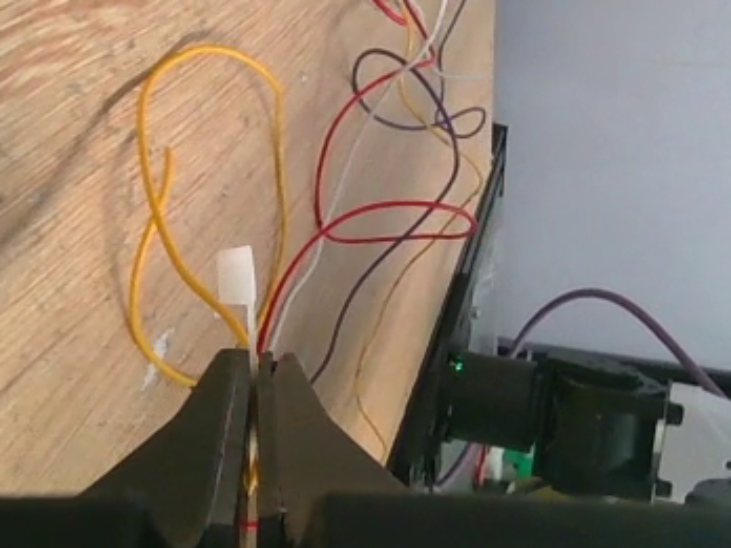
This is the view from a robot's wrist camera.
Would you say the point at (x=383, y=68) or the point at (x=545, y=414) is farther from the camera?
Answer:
point at (x=545, y=414)
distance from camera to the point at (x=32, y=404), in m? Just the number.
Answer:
0.158
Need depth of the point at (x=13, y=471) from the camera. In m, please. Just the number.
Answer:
0.155
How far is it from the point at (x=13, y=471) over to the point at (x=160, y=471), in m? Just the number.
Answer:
0.086
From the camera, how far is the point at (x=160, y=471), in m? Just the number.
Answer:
0.086
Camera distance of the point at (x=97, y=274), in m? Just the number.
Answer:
0.176
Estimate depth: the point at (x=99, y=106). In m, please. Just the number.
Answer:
0.170
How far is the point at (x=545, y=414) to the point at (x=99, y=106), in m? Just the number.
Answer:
0.442
